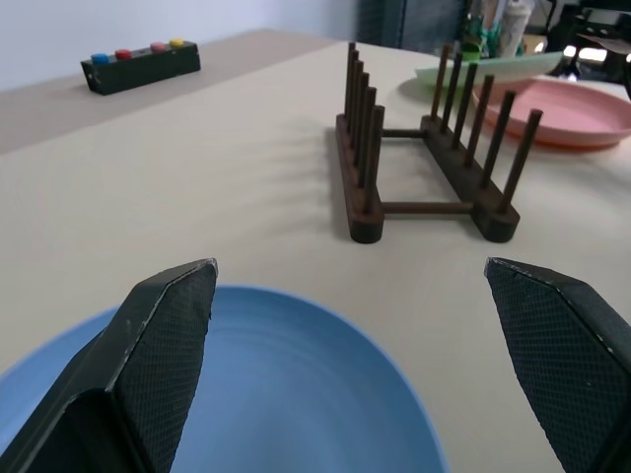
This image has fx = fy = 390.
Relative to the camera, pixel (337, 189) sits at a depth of 34.8 cm.
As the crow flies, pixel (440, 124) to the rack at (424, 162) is 6.8 cm.
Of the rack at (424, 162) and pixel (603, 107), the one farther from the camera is pixel (603, 107).
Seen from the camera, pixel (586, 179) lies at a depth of 36.9 cm.
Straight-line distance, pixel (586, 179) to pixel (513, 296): 35.6 cm.
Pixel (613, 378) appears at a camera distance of 6.1 cm.
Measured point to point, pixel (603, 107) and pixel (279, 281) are 49.9 cm apart.
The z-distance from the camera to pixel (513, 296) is 9.1 cm.
